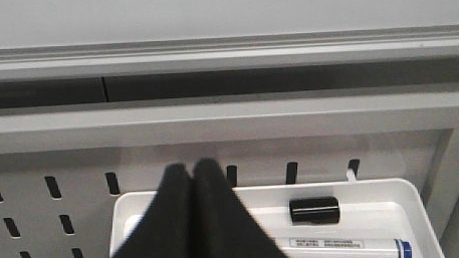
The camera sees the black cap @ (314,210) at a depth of 330 mm.
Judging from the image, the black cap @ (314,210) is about 34 mm long.
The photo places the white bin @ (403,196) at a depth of 333 mm.
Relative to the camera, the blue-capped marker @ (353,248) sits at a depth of 311 mm.
